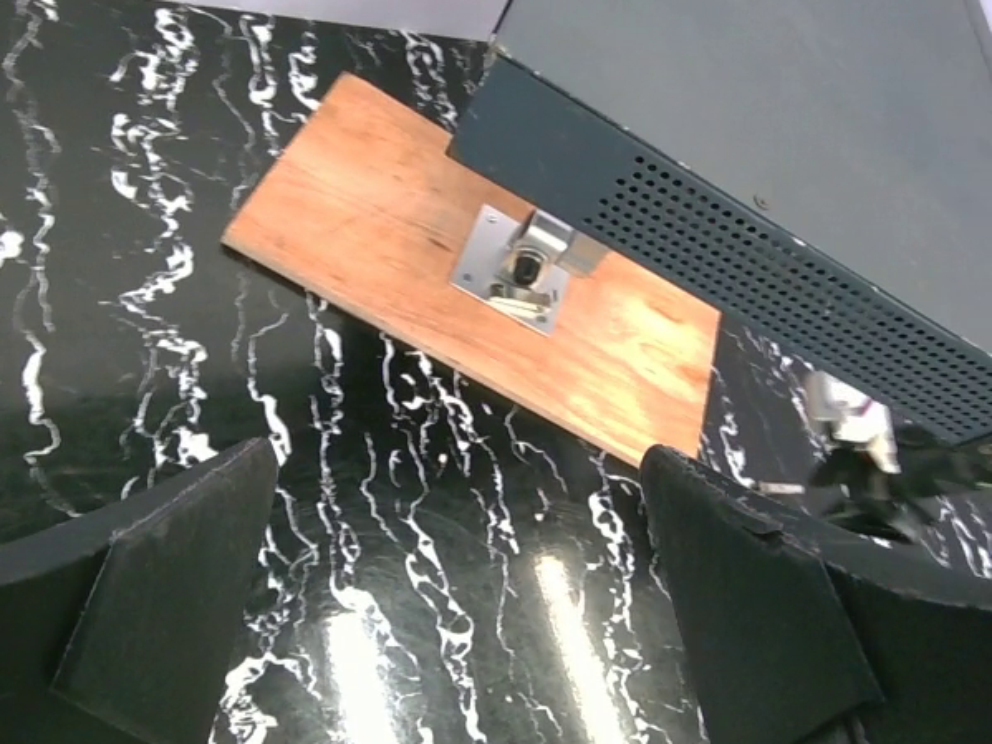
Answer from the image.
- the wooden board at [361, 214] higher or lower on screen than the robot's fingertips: higher
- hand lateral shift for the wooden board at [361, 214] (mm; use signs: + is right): -88
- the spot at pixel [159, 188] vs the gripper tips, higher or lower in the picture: higher
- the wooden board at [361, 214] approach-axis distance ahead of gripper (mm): 370
